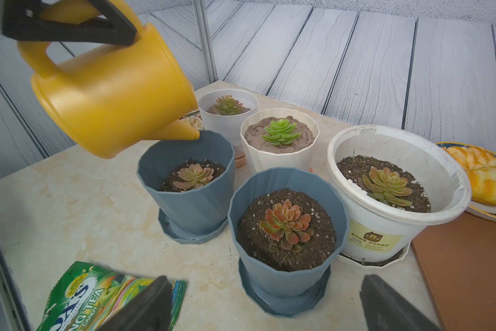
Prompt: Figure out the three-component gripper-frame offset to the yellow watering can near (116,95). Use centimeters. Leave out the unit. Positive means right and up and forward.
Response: -14.5, +6.0, +13.0

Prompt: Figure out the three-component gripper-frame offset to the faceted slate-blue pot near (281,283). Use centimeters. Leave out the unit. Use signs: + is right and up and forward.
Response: +1.2, -9.8, +6.6

